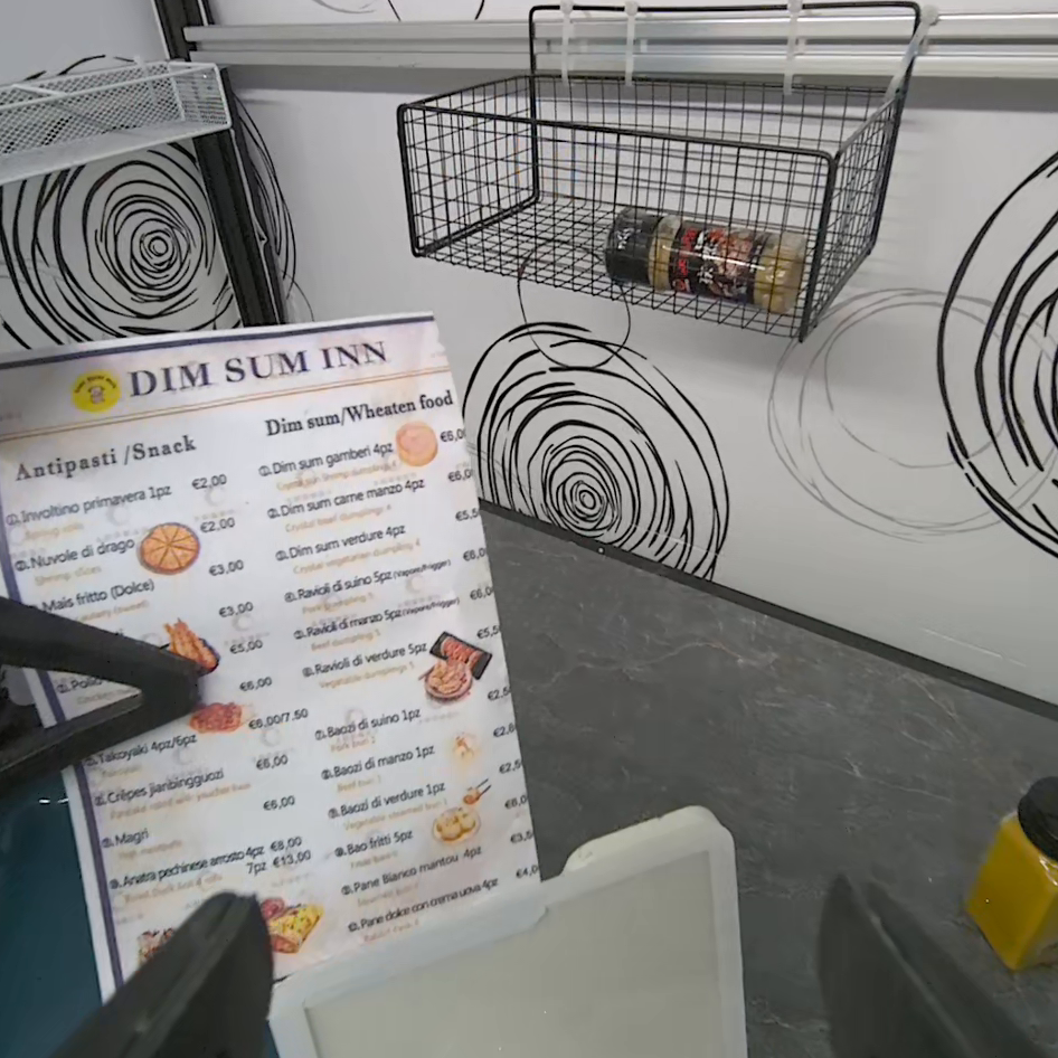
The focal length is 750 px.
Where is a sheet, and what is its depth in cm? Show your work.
Location: (258, 616)
Opposite edges: (199, 335), (311, 959)
Size in the image = sqrt((311 - 199)^2 + (959 - 335)^2) = 634 px
Physical size ≈ 19.3 cm
Distance = focal length * physical size / size in the image = 750 * 19.3 / 634 = 22.8 cm
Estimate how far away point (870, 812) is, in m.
0.509
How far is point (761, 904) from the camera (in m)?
0.464
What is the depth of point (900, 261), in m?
0.524
